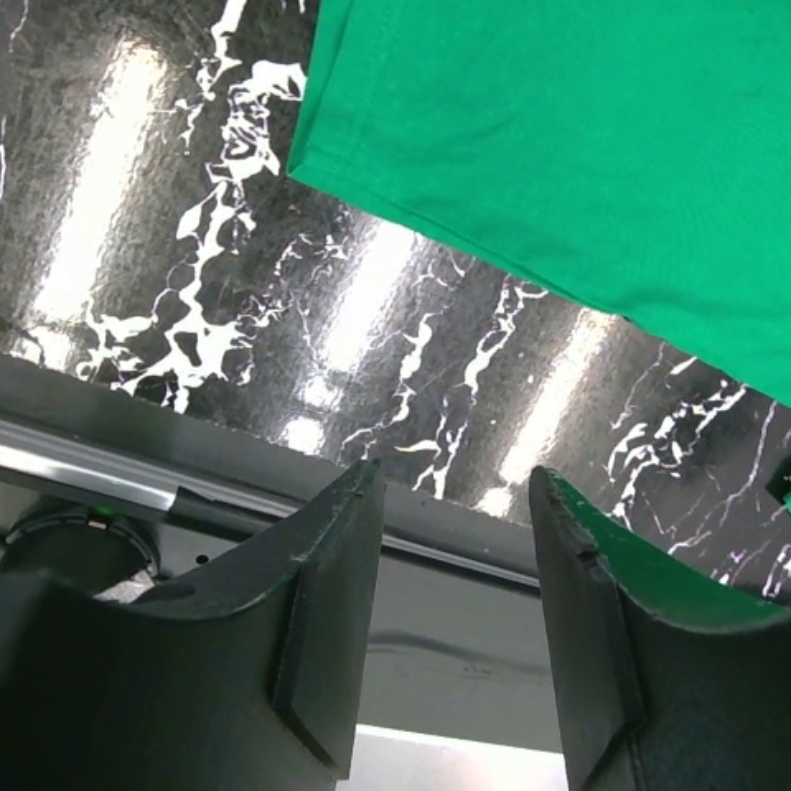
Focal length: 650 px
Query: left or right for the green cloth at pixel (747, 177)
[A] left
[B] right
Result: [B] right
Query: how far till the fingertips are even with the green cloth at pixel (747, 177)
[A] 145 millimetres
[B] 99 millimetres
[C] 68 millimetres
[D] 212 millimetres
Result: [D] 212 millimetres
